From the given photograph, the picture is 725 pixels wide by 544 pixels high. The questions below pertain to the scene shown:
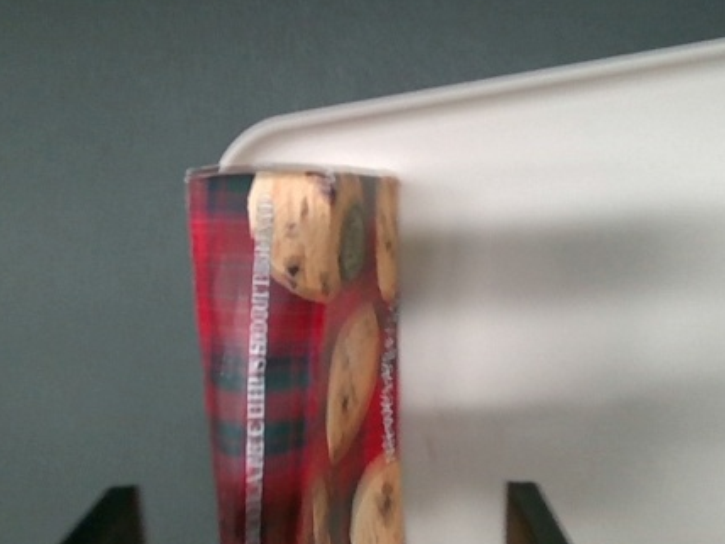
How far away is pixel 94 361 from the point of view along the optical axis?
0.274m

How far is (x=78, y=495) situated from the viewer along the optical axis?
283mm

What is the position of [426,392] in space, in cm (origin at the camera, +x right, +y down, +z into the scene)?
(2.3, 4.4, 23.9)

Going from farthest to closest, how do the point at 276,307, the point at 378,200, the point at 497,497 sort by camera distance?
the point at 497,497, the point at 378,200, the point at 276,307

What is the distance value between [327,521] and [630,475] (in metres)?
0.113

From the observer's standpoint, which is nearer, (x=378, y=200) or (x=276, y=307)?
(x=276, y=307)

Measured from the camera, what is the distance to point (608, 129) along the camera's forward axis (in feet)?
0.701

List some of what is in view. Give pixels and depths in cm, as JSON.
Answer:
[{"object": "box", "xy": [304, 424], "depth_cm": 15.9}]

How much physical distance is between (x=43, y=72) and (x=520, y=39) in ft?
0.612

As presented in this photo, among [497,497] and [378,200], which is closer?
[378,200]

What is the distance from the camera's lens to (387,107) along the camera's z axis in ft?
0.754

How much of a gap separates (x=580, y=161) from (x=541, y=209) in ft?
0.065

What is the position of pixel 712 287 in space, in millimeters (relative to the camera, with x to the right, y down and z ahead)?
(114, 5, 211)

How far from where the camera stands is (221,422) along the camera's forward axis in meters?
0.157

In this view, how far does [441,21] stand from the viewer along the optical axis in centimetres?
22.4

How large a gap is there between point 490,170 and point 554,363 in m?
0.070

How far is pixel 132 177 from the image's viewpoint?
26.0 cm

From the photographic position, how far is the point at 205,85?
0.248 metres
